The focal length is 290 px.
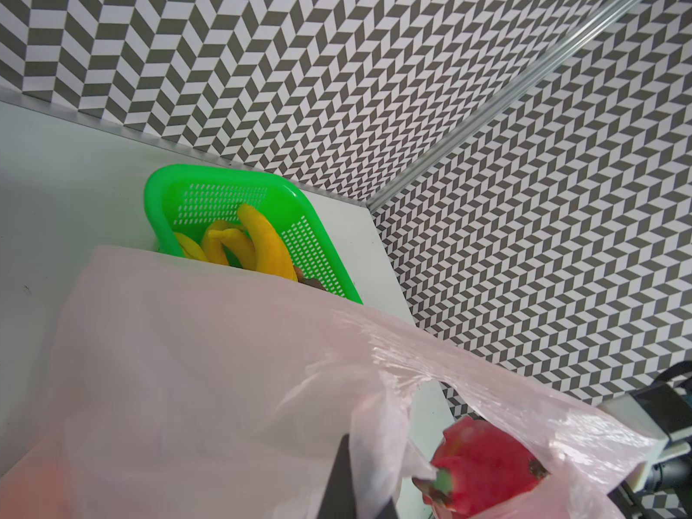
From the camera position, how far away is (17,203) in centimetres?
31.6

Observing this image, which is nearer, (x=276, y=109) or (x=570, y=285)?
(x=276, y=109)

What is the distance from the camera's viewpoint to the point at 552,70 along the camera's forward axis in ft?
2.25

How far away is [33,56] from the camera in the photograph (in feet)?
1.16

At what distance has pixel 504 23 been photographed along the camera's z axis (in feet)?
1.85

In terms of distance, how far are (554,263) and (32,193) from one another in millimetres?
907

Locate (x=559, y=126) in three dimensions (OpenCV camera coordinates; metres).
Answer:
(0.487, -0.283, 0.682)

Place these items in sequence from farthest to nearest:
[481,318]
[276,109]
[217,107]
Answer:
[481,318] → [276,109] → [217,107]

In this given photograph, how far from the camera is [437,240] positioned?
0.84m

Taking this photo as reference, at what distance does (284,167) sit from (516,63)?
1.809 ft

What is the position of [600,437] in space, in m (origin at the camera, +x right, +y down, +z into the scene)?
(0.134, 0.088, 0.145)

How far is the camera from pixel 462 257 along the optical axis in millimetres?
804

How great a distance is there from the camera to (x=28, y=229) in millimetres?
310

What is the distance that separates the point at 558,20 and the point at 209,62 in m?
0.66

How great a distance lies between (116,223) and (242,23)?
29.4 cm

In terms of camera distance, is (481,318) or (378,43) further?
(481,318)

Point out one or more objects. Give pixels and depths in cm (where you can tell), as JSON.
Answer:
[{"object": "bananas", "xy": [259, 242], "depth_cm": 38.9}, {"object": "dragon fruit", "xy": [484, 467]}, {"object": "basket", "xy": [173, 188], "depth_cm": 35.5}]

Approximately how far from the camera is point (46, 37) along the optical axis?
1.133 ft
